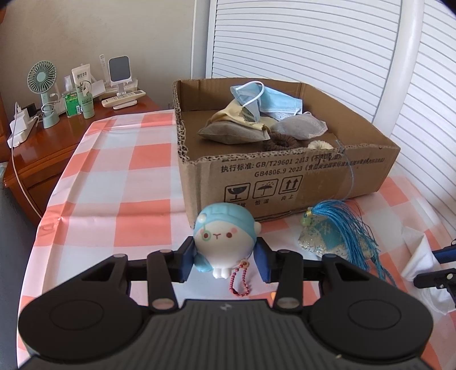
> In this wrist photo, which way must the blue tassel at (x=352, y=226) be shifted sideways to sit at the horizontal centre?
left
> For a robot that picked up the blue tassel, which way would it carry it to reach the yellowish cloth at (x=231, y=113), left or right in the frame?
left
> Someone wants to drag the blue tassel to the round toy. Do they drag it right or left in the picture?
left
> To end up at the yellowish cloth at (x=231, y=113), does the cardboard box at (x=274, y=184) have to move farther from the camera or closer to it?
farther
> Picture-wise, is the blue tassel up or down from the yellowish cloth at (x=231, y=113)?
down
